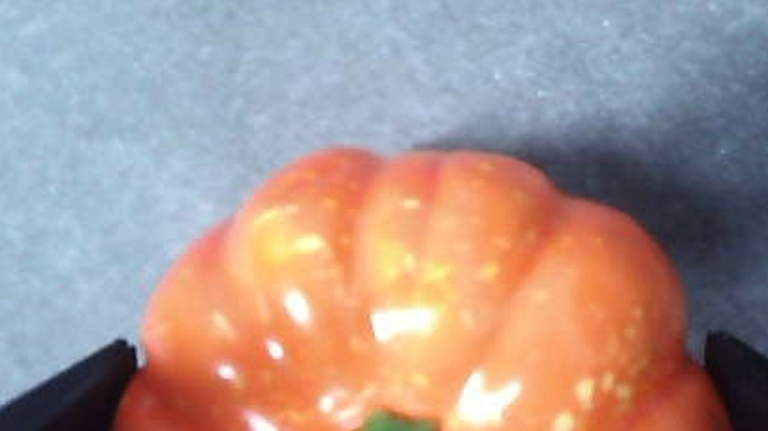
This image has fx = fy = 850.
<question>How far are the gripper fingertips from the pumpkin?</question>
<answer>0.029 metres</answer>
